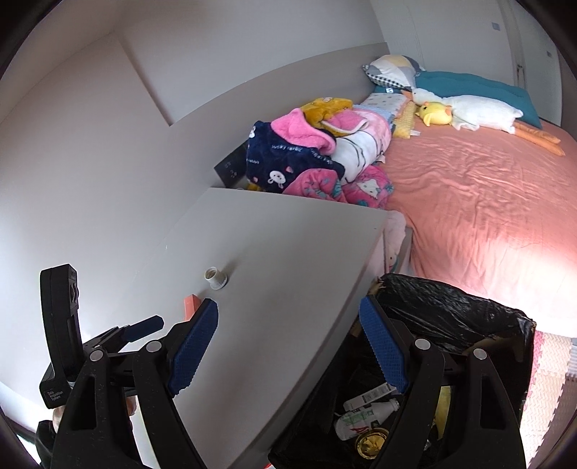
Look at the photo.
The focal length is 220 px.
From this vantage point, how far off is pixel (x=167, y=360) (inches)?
2.6 in.
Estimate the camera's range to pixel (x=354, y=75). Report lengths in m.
I'd say 1.088 m.
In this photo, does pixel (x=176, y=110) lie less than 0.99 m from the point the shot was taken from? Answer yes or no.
Yes.
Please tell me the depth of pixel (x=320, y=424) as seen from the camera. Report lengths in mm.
Looks like 268 mm.
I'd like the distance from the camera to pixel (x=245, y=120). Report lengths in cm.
Approximately 62.9 cm.
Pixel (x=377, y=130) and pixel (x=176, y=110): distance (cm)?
It comes to 69.5 cm.
